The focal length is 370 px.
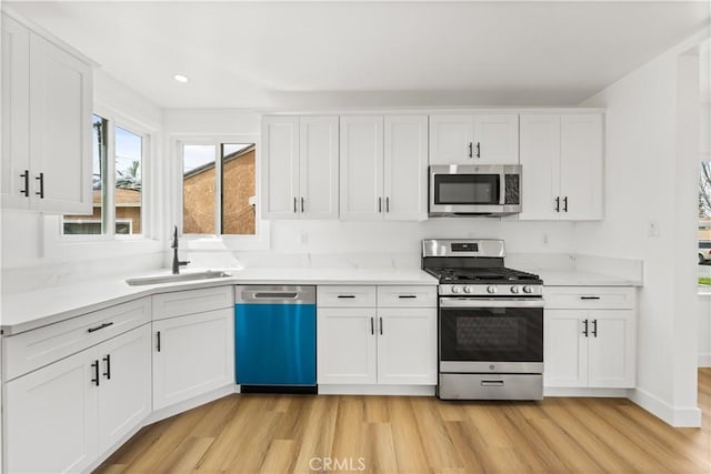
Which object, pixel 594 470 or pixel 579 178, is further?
pixel 579 178

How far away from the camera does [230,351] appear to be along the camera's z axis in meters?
2.84

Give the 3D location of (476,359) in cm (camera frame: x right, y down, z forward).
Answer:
(91, 92, 276)

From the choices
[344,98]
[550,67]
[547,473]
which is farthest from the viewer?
[344,98]

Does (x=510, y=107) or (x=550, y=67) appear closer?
(x=550, y=67)

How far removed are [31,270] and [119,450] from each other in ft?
3.93

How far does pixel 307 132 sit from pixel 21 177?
1935mm

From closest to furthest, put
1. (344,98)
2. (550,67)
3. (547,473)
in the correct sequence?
(547,473) → (550,67) → (344,98)

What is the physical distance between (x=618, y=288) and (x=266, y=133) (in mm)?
3079

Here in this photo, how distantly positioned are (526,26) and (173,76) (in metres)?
2.51

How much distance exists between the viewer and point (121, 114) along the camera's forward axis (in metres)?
3.01

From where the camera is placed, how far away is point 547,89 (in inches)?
123

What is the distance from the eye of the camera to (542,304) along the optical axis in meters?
2.75

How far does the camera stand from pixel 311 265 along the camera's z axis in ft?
11.6

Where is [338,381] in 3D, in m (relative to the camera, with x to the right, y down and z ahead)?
(-0.13, 1.12, 2.84)

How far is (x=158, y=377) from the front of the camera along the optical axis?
2.44m

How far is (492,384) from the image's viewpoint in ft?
9.04

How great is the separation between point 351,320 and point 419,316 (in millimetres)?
522

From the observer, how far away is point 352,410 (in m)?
2.65

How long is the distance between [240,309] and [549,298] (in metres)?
2.38

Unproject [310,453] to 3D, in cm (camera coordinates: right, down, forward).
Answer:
(-26, 127, 214)

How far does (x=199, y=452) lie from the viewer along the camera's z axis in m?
2.15

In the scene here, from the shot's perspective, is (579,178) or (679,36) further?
(579,178)
